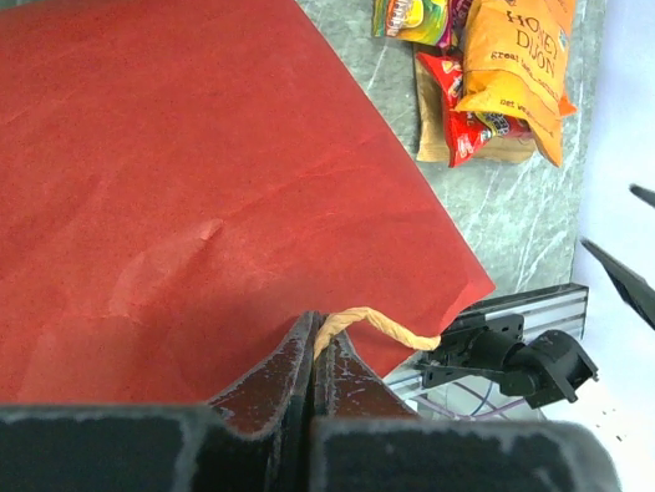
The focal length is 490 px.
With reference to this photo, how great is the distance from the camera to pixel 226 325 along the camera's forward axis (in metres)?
0.17

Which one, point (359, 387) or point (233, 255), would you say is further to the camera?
point (233, 255)

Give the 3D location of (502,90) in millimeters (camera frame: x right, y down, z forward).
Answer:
(160, -142, 443)

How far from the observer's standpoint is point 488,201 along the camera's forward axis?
63.1 centimetres

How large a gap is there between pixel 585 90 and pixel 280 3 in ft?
2.04

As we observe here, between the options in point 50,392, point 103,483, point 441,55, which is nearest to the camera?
point 103,483

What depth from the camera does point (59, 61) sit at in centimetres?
22.2

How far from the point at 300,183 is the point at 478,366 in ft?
1.59

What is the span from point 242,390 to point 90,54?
20.1 centimetres

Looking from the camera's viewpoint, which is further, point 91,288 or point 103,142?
point 103,142

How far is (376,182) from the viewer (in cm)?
22.5

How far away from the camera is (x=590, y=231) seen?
80.0 cm

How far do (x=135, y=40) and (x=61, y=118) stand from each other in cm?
5.6

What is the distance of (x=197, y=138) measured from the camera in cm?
21.1

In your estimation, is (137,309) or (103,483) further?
(137,309)

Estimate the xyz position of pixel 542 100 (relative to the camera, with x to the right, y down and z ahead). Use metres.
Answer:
(0.212, -0.143, 0.476)

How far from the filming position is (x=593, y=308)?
2.661ft

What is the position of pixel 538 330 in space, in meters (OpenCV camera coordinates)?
(0.332, 0.133, 0.749)

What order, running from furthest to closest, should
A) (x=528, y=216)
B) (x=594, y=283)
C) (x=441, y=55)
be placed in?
(x=594, y=283), (x=528, y=216), (x=441, y=55)

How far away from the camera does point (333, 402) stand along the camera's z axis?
3.24 inches

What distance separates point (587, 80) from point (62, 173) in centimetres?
75.1

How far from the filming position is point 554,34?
1.635 ft
